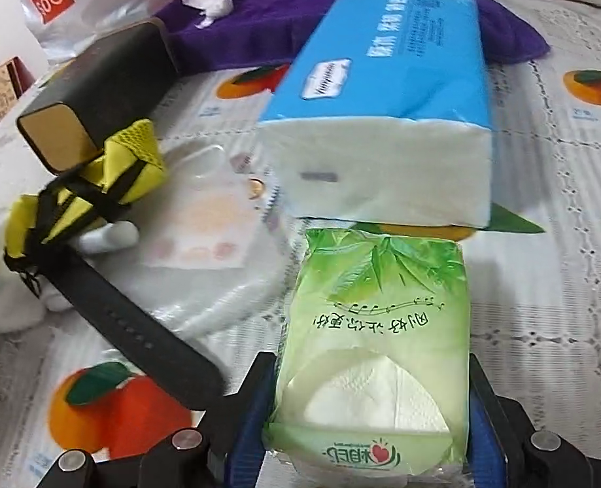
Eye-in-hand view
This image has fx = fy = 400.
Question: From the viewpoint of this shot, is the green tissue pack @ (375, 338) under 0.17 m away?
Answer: yep

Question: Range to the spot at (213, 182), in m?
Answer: The spot at (213, 182) sits about 0.221 m away.

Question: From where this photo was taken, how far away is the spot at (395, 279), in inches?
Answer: 4.4 in or so.

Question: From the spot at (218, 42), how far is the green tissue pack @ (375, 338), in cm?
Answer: 28.1 cm

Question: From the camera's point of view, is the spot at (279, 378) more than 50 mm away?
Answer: yep

